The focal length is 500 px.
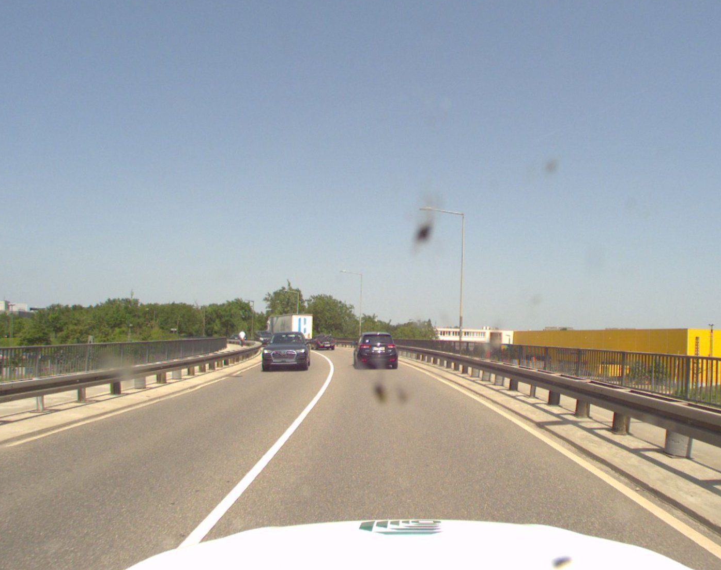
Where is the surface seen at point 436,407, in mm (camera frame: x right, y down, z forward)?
(1601, 2491, 10075)

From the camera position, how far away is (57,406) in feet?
33.6

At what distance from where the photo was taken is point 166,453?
660 centimetres

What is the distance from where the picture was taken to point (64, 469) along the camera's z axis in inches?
238

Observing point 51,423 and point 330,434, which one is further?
point 51,423

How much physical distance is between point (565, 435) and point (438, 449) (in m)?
1.89

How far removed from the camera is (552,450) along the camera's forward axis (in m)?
6.11

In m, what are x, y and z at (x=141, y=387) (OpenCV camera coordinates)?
(-5.71, 2.67, 13.40)

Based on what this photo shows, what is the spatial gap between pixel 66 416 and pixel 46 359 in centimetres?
556

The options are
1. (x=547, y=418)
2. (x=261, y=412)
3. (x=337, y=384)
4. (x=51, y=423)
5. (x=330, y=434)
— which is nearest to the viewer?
(x=330, y=434)

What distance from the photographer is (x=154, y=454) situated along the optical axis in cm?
670

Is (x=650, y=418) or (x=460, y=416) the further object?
(x=460, y=416)

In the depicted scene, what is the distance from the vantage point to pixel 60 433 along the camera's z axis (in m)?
8.09

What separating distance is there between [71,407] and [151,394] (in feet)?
8.97

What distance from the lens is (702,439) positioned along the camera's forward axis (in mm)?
4507

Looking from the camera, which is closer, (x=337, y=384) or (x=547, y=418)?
(x=547, y=418)

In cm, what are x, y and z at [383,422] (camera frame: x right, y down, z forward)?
(43, 235, 850)

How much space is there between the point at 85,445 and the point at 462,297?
79.5ft

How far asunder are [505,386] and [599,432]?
6.38 m

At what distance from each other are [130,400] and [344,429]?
609 centimetres

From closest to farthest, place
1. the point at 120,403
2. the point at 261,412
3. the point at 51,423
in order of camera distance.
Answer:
1. the point at 51,423
2. the point at 261,412
3. the point at 120,403

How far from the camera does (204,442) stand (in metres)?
7.29

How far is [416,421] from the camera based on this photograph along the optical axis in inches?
330
